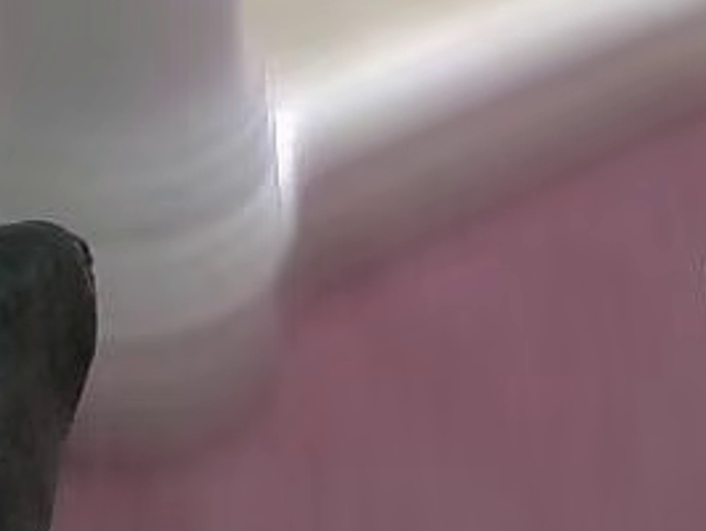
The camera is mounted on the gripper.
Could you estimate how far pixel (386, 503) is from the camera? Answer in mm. 200
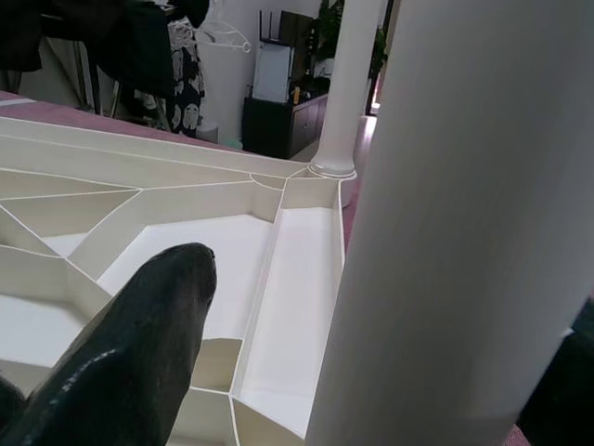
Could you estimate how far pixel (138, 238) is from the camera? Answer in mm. 265
